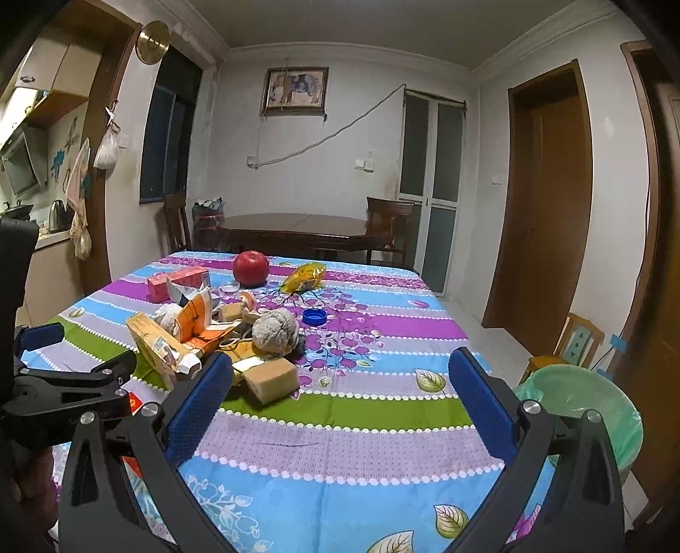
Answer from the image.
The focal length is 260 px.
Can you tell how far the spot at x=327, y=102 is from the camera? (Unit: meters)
Approximately 1.94 m.

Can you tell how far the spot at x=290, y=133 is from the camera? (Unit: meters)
Approximately 2.03 m.

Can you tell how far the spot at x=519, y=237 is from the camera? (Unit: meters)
Approximately 1.68 m.

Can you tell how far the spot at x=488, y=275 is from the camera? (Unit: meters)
Approximately 1.94 m.

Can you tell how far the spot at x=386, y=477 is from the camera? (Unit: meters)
Approximately 0.16 m.

